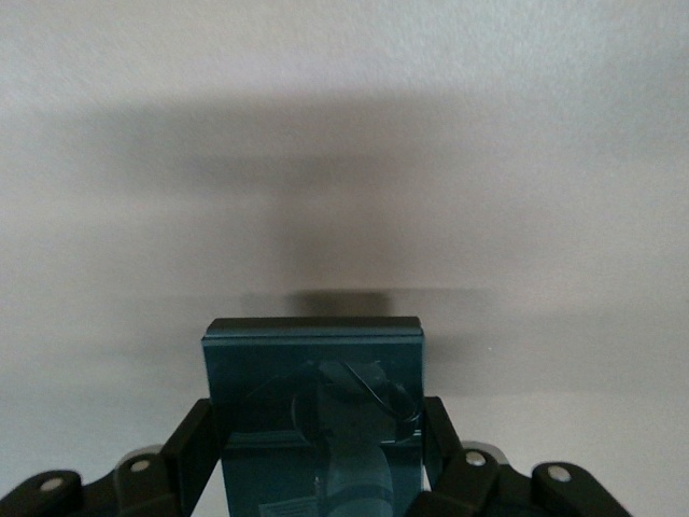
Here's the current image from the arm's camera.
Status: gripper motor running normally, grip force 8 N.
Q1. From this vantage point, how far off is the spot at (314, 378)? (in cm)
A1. 12.6 centimetres.

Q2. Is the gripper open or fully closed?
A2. It is at least partly open, with its arms spread to either side of the dark object.

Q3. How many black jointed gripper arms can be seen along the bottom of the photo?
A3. Two

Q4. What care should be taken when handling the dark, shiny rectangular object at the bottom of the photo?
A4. Hold it gently by its sides so its glossy face doesn't get scratched.

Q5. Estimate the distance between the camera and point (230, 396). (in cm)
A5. 12.9 centimetres.

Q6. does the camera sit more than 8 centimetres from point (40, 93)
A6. Yes.

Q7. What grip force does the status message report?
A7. 8 N

